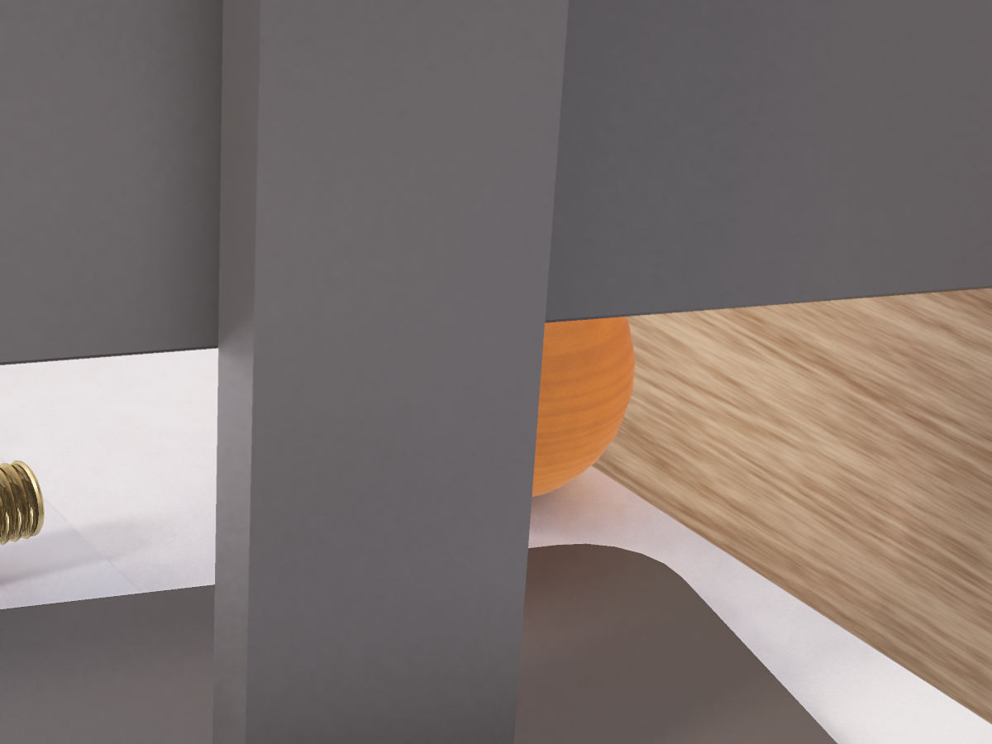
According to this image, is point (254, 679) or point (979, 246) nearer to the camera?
point (254, 679)

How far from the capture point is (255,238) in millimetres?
379

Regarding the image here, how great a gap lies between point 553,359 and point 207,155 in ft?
0.617

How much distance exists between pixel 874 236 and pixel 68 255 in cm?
16.6

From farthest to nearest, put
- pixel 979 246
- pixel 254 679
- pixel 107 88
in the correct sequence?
pixel 979 246, pixel 254 679, pixel 107 88

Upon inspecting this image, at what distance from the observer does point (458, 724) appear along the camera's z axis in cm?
43.3

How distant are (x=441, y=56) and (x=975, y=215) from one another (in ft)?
0.461

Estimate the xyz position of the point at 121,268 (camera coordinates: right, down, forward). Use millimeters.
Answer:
(-68, -19, 401)

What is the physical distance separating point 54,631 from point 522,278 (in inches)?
6.64

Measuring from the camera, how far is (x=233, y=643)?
41.9 cm

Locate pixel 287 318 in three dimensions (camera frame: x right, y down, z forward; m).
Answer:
(-0.037, -0.009, 0.387)

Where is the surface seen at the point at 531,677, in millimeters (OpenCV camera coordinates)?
(8, 69, 500)

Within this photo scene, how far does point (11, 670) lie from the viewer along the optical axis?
48.9 centimetres

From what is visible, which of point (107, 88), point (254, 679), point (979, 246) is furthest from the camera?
point (979, 246)

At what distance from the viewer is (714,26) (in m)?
0.425

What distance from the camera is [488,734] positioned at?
43.6 centimetres

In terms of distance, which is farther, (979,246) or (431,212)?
(979,246)

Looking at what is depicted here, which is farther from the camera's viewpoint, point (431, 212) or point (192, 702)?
point (192, 702)

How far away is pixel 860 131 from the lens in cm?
44.6

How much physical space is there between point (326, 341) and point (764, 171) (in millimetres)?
103

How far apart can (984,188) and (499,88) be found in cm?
12.8

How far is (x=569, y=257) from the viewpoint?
433 millimetres

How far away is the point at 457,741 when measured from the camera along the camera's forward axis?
43.4 centimetres
